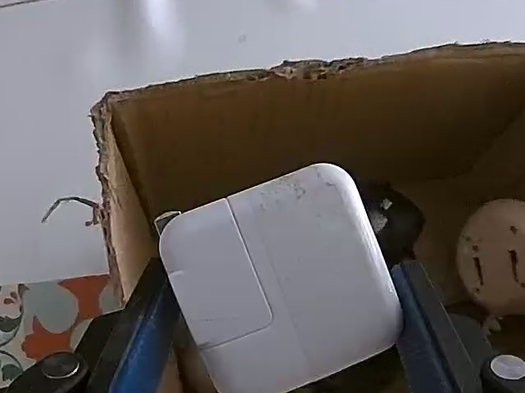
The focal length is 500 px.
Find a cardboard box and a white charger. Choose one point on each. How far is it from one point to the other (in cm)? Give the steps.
Cardboard box: pixel (459, 125), depth ~ 27.7 cm
White charger: pixel (282, 284), depth ~ 9.9 cm
Offset in the image plane ~ 10.9 cm
Depth offset = 27.7 - 9.9 = 17.8 cm
Straight-line distance = sqrt(offset in the image plane**2 + depth offset**2) = sqrt(10.9**2 + 17.8**2) = 20.9 cm
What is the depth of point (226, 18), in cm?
42.1
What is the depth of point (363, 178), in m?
0.309
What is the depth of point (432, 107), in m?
0.252
